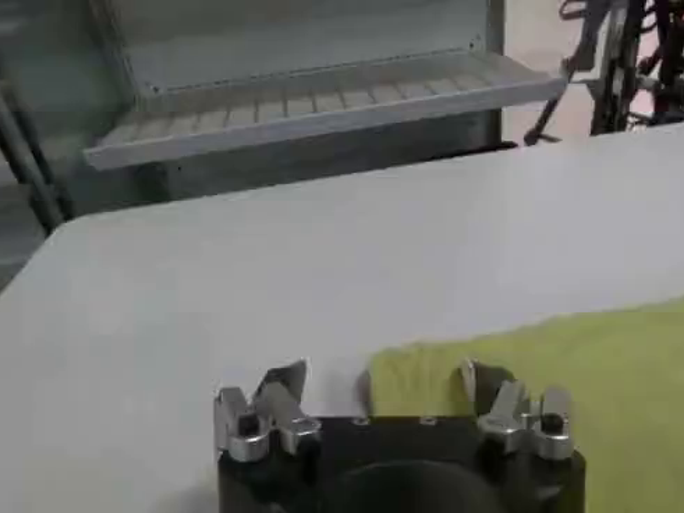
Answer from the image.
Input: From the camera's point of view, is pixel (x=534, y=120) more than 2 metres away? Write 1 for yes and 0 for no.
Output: 0
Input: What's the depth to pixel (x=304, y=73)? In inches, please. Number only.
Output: 44
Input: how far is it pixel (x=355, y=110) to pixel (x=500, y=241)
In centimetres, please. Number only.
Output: 60
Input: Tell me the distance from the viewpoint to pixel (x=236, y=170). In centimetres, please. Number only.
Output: 121
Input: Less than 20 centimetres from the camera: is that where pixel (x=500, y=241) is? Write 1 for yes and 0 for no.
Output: 0
